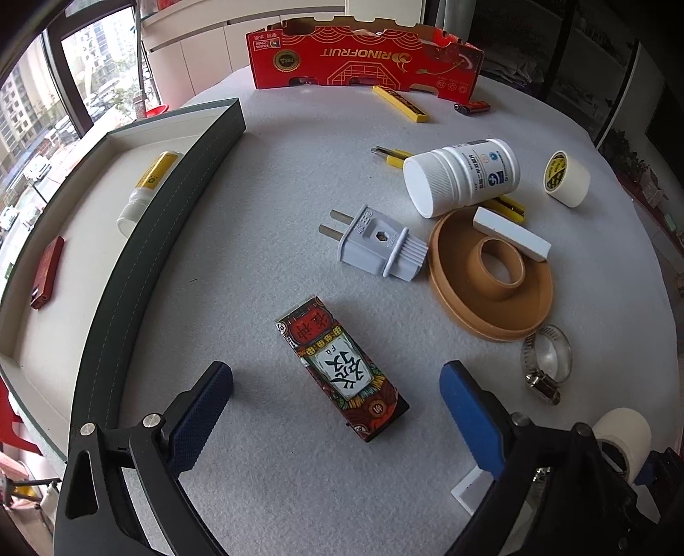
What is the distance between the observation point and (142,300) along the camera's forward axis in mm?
123

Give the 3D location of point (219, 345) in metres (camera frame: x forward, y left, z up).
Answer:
(0.120, 0.057, -0.026)

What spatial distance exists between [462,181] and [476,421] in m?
0.12

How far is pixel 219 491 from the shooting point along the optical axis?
87 millimetres

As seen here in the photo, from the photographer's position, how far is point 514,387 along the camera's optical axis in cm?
10.8

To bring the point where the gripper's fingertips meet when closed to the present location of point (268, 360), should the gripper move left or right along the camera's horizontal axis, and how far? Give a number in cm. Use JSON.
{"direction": "left", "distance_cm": 3.1}

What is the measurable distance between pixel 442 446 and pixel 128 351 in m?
0.17

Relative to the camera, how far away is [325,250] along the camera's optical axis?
0.14 meters

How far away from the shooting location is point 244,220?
0.507ft

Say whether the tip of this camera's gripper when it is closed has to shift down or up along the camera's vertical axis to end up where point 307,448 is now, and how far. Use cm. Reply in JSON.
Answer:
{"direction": "down", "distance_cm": 3.3}

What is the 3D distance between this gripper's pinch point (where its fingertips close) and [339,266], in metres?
0.05

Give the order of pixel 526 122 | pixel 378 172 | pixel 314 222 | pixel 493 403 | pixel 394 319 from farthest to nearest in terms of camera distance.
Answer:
pixel 526 122
pixel 378 172
pixel 314 222
pixel 394 319
pixel 493 403

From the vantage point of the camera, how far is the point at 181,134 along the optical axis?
204 mm

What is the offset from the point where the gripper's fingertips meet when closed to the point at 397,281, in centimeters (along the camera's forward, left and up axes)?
(0.5, -3.3, 4.0)

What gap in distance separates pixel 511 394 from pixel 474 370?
2.7 centimetres

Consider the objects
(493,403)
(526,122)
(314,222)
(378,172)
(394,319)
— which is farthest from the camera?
(526,122)

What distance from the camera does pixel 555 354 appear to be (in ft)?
0.37

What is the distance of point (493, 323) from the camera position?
0.379 ft

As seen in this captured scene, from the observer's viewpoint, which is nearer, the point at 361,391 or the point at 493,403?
the point at 493,403

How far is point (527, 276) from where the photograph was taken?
12.8 centimetres

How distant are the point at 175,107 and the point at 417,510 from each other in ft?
6.16

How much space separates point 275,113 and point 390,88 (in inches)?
5.63

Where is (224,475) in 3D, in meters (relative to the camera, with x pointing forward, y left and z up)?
(0.091, 0.051, -0.084)

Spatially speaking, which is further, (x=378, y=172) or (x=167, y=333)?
(x=378, y=172)

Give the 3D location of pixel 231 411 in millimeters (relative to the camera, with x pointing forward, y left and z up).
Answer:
(106, 48, -55)

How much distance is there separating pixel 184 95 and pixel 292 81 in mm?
1391

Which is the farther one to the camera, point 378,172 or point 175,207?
point 378,172
